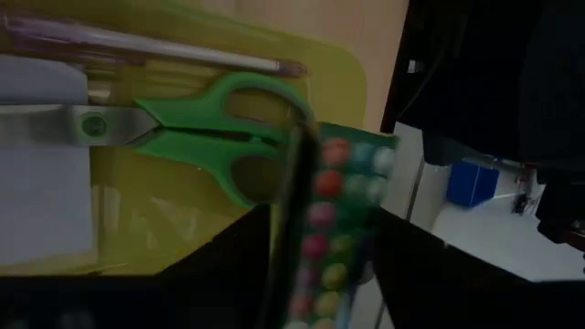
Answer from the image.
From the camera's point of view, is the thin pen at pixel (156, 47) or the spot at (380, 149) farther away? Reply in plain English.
When the spot at (380, 149) and the thin pen at pixel (156, 47) are compared by camera distance, the farther is the thin pen at pixel (156, 47).

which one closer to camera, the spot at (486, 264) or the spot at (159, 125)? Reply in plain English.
Looking at the spot at (486, 264) and the spot at (159, 125), what sits nearer the lens is the spot at (486, 264).

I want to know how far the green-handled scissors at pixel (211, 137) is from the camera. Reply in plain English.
The camera depth at the green-handled scissors at pixel (211, 137) is 0.145 meters.

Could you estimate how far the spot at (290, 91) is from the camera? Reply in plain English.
Looking through the camera, the spot at (290, 91) is about 0.176 meters away.

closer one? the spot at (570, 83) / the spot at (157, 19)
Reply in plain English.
Between the spot at (570, 83) and the spot at (157, 19), the one that comes first in depth is the spot at (157, 19).

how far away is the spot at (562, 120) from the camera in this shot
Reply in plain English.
The distance between the lens and the spot at (562, 120) is 0.382 meters.

